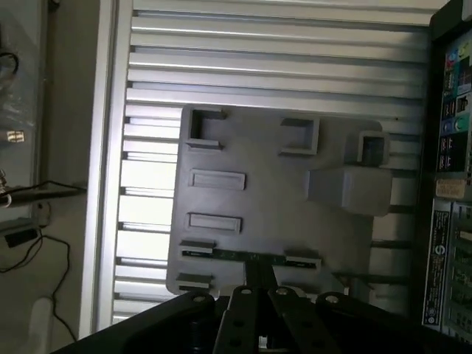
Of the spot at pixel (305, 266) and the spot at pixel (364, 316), the spot at pixel (364, 316) is higher.
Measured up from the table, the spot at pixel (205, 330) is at 225 mm.
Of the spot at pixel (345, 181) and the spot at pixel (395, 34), the spot at pixel (345, 181) is higher.
